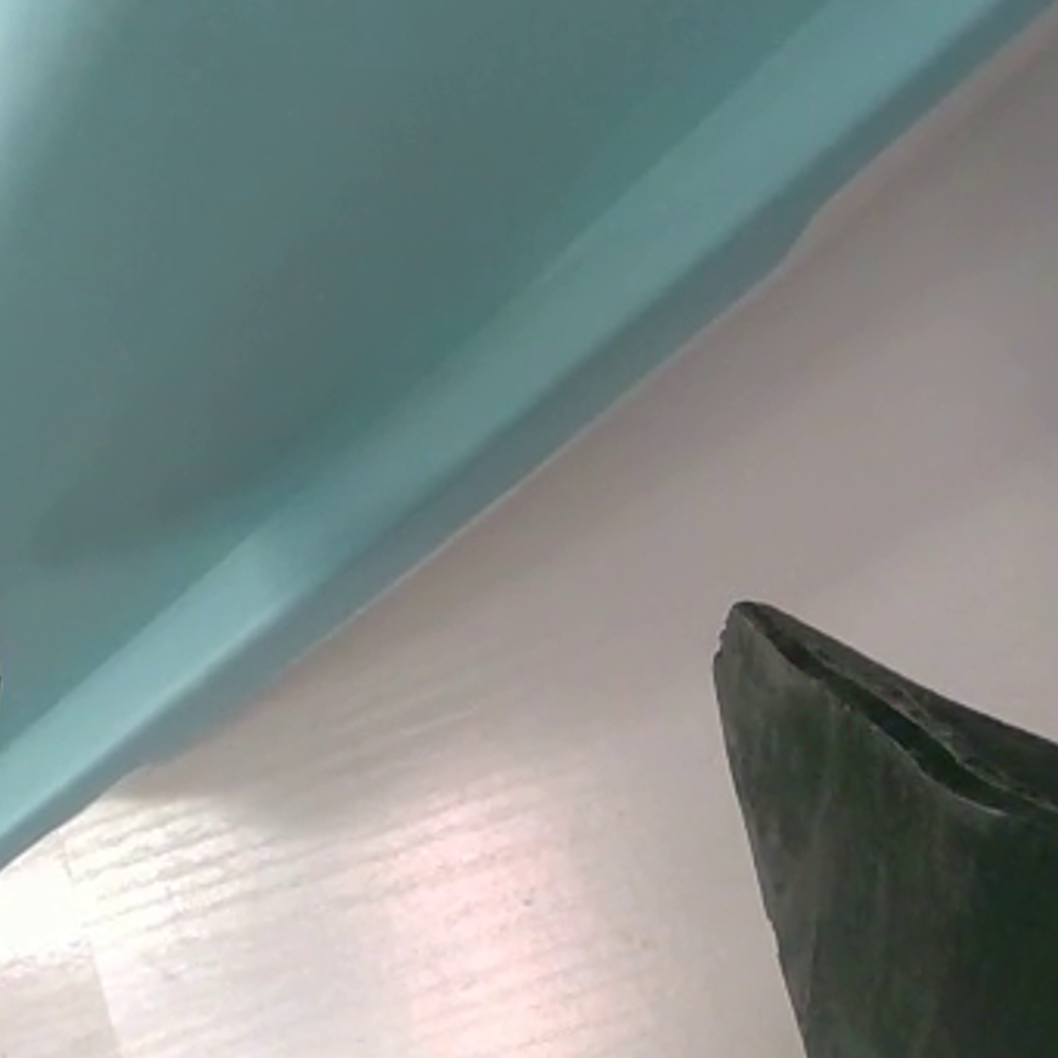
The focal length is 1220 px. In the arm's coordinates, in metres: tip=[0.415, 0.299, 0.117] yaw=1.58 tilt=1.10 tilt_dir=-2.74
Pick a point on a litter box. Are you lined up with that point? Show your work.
Litter box: pixel (367, 94)
Where the gripper would land if lowered straight down: (664, 610)
Offset right in the image: about 0.023 m, after correcting for the viewing angle (in raw pixels, the point is left of the landing spot)
Offset up in the image: about 0.052 m
Image right, in the arm's axes = (cos(yaw), sin(yaw)) = (cos(1.58), sin(1.58)) = (-0.009, 1.000)
Image up, in the arm's axes = (-sin(yaw), cos(yaw)) = (-1.000, -0.009)
Move = offset right * image right + offset up * image up = 0.023 * (-0.009, 1.000) + 0.052 * (-1.000, -0.009) = (-0.052, 0.023) m
New position = tip + move = (0.415, 0.299) + (-0.052, 0.023) = (0.363, 0.322) m
Length of the move = sqrt((-0.052)^2 + 0.023^2) = 0.057 m
Lined up (within 0.02 m)? 0.057 >= 0.02, so no
